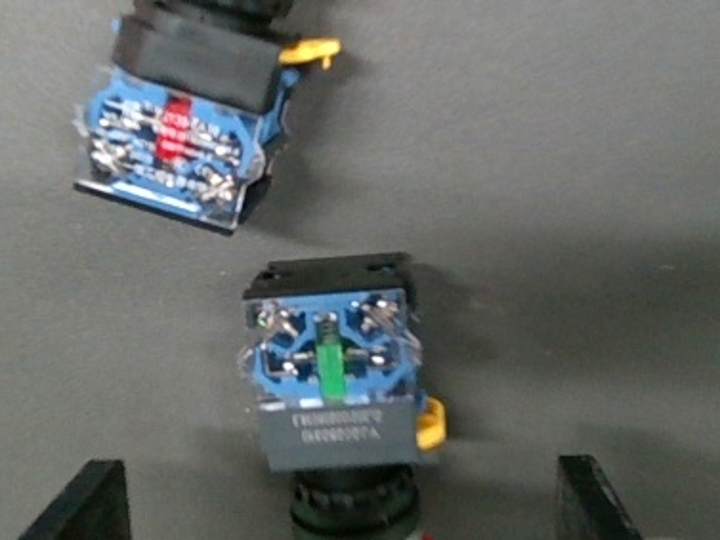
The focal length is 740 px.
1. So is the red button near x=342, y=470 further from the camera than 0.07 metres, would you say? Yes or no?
yes
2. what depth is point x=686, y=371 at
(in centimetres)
17.4 centimetres, roughly.
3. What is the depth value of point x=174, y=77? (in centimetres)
13.8 centimetres, roughly.
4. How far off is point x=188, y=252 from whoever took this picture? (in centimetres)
It's 17.4 centimetres away.
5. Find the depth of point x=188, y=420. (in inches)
Its depth is about 7.4 inches.
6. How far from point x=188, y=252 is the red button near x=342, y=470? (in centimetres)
Straight line: 6.1 centimetres.
